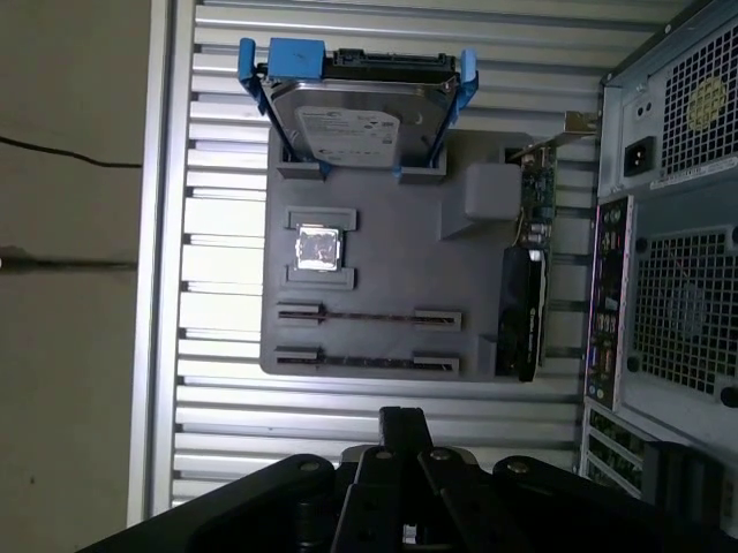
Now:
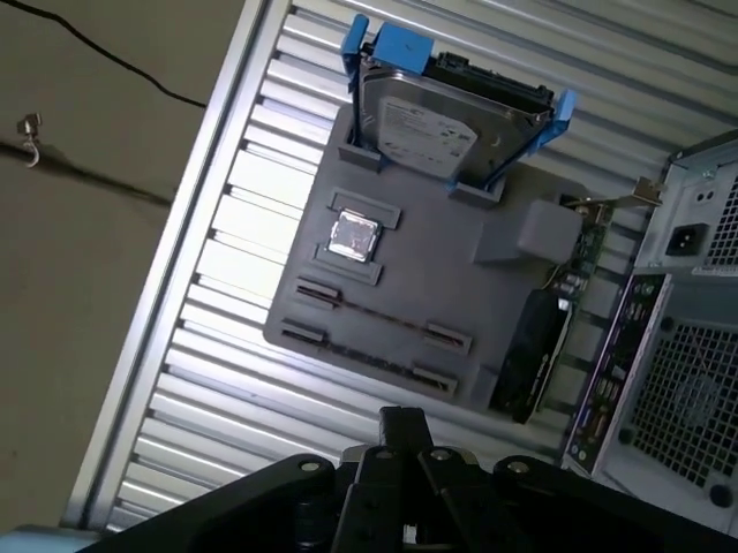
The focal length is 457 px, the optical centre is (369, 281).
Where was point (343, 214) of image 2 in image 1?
[302, 230]
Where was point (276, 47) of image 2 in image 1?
[191, 89]
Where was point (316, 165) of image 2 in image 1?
[264, 190]
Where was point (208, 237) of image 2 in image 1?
[181, 291]
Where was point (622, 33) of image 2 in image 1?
out of view
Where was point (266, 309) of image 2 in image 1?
[257, 342]
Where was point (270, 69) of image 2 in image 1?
[192, 112]
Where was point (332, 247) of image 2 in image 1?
[301, 264]
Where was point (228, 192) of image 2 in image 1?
[188, 242]
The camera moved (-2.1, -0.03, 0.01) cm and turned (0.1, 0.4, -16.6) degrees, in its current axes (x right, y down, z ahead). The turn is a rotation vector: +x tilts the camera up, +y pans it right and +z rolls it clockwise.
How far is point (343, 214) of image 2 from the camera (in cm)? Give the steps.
Same point in image 1: (302, 230)
Lens distortion: small
Without the rotation = (302, 230) rotated by (-0.1, -0.4, 16.6) degrees = (316, 213)
Disparity in x = 316 - 343 = -27 px
Pixels from centre = 316 - 369 = -53 px
Depth = (focal length * move right - pixels from centre * move ahead) / disparity = (457 * (-2.1) - (-53) * 0.01) / (-27) = (-959.7 - (-0.53)) / (-27) = -959.17 / (-27) = 35.5 cm
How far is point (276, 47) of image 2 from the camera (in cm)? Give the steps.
Same point in image 1: (191, 89)
Lens distortion: small
Without the rotation = (191, 89) rotated by (-0.1, -0.4, 16.6) degrees = (250, 46)
Disparity in x = 250 - 276 = -26 px
Pixels from centre = 250 - 369 = -119 px
Depth = (focal length * move right - pixels from centre * move ahead) / disparity = (457 * (-2.1) - (-119) * 0.01) / (-26) = (-959.7 - (-1.19)) / (-26) = -958.51 / (-26) = 36.9 cm
